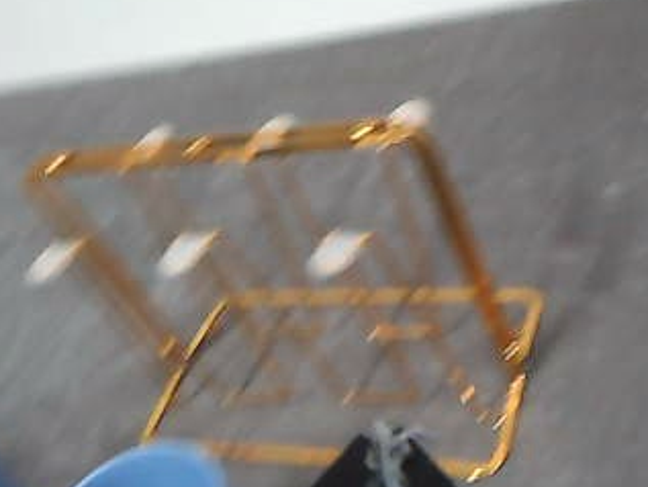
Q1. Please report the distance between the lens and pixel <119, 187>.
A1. around 31.7 in

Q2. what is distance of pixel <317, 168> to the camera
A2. around 28.2 in

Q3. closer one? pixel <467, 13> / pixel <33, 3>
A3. pixel <467, 13>

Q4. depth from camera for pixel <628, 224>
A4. around 21.3 in

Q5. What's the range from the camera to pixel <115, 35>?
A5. around 38.6 in

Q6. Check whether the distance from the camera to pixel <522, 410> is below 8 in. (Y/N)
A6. N

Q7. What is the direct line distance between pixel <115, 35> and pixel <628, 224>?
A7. around 24.6 in

